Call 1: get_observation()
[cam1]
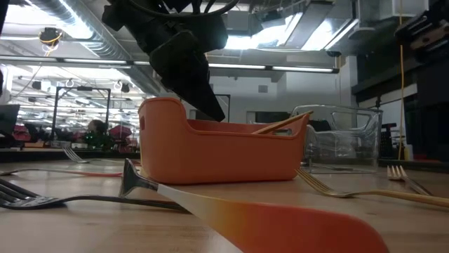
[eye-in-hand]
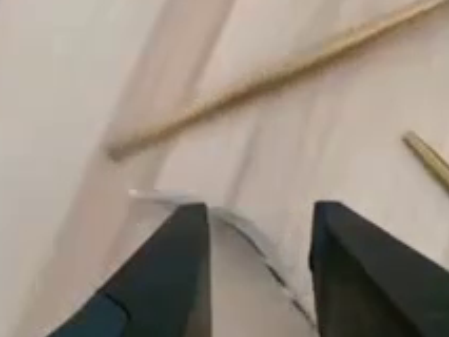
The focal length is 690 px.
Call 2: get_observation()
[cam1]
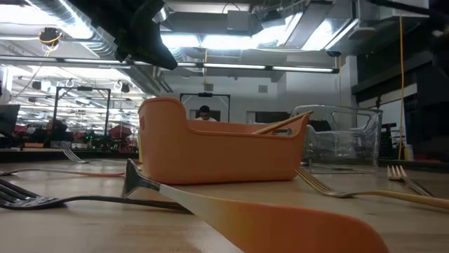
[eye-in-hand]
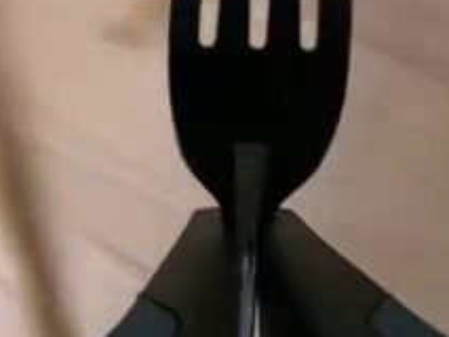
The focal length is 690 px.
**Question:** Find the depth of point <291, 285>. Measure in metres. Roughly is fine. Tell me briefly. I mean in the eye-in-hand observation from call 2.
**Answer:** The depth is 0.08m.

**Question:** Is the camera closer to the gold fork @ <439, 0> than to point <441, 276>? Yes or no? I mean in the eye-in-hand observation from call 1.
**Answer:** No

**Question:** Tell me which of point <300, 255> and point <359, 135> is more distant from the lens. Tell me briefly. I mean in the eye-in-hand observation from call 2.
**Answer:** Point <359, 135> is further.

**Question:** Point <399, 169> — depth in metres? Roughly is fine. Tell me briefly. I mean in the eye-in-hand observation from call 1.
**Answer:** It's 0.22m away.

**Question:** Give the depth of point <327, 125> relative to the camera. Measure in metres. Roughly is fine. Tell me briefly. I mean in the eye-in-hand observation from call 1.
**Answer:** It's about 0.23m away.

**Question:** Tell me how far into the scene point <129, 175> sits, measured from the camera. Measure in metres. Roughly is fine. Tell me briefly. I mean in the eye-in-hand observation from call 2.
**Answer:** Its depth is about 0.16m.

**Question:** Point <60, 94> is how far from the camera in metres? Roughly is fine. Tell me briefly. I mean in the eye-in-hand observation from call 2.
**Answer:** Maybe 0.16m.

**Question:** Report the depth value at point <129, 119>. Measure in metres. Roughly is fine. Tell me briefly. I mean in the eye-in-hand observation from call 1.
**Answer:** Close to 0.24m.

